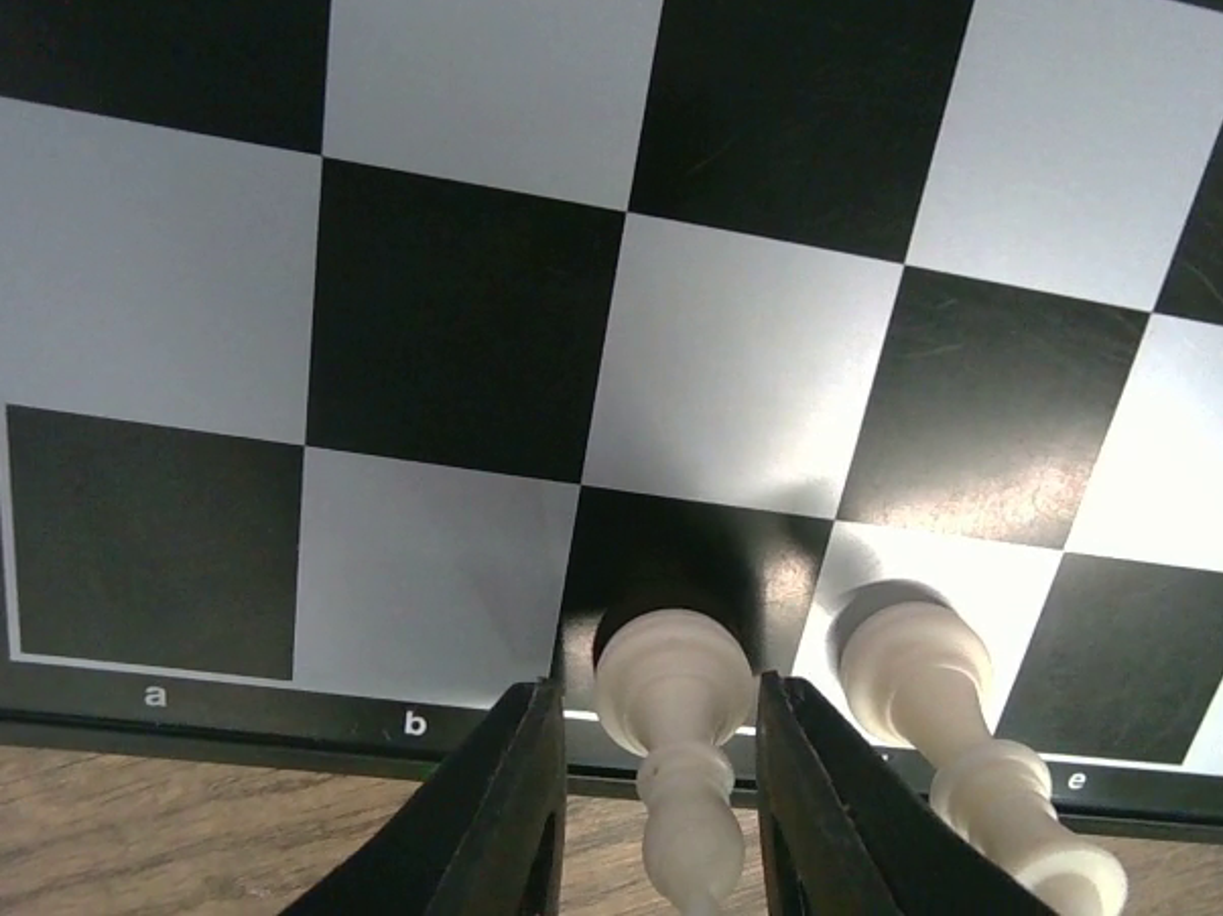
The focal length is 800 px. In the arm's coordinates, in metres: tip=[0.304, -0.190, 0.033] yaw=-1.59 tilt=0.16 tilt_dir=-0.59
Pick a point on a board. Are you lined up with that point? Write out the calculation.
Board: at (480, 305)
Going straight down, the gripper lands at: (663, 725)
Error right in the picture ≈ -0.019 m
Error up in the picture ≈ 0.050 m
Picture right, in the arm's axes = (cos(yaw), sin(yaw)) = (cos(-1.59), sin(-1.59)) = (-0.019, -1.000)
Picture up, in the arm's axes = (-sin(yaw), cos(yaw)) = (1.000, -0.019)
Move = error right × picture right + error up × picture up = -0.019 × (-0.019, -1.000) + 0.050 × (1.000, -0.019) = (0.050, 0.018) m
Target = tip + move = (0.304, -0.190) + (0.050, 0.018) = (0.354, -0.172) m
Distance to move = √(0.050² + 0.018²) = 0.053 m
Lined up (within 0.02 m)? 0.053 ≥ 0.02, so no
